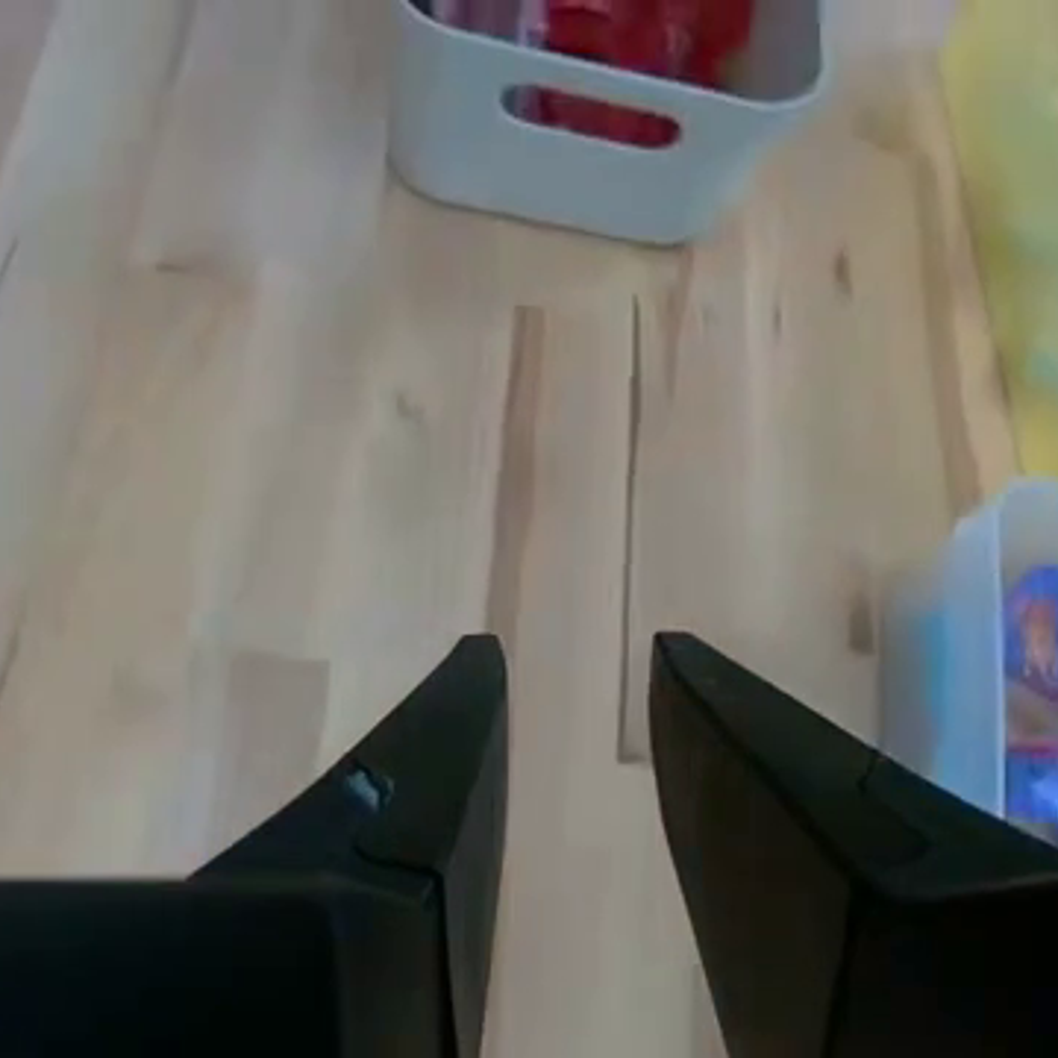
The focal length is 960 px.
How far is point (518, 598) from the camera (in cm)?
30.0
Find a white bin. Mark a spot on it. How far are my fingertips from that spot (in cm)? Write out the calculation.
Where the fingertips would meet: pixel (599, 682), depth ≈ 10.9 cm
White bin: pixel (492, 163), depth ≈ 32.3 cm
Ahead = object depth − fingertip depth = 32.3 − 10.9 = 21.4 cm
Right of the fingertips ≈ -1.6 cm
Down from the fingertips ≈ -13.9 cm
Distance = √(ahead² + right² + down²) = √(21.4² + (-1.6)² + (-13.9)²) = 25.6 cm
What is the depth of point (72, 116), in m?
0.329
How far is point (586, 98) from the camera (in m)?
0.297
